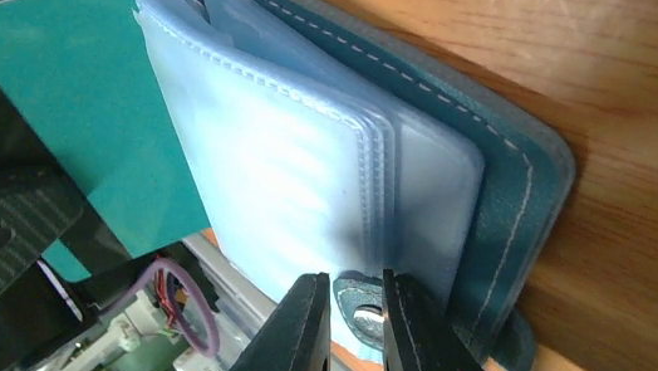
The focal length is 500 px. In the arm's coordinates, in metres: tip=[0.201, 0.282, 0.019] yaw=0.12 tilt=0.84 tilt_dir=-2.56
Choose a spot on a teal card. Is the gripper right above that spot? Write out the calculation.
Teal card: pixel (75, 108)
Where the gripper would land: (359, 296)
Error right in the picture ~ -0.072 m
Error up in the picture ~ 0.016 m
Picture right, in the arm's axes = (cos(yaw), sin(yaw)) = (cos(0.12), sin(0.12)) = (0.993, 0.120)
Picture up, in the arm's axes = (-sin(yaw), cos(yaw)) = (-0.120, 0.993)
Move = error right * picture right + error up * picture up = -0.072 * (0.993, 0.120) + 0.016 * (-0.120, 0.993) = (-0.073, 0.007) m
Target = tip + move = (0.201, 0.282) + (-0.073, 0.007) = (0.128, 0.289) m
Length of the move = sqrt((-0.073)**2 + 0.007**2) = 0.073 m
Lined up (within 0.02 m)? 0.073 >= 0.02, so no
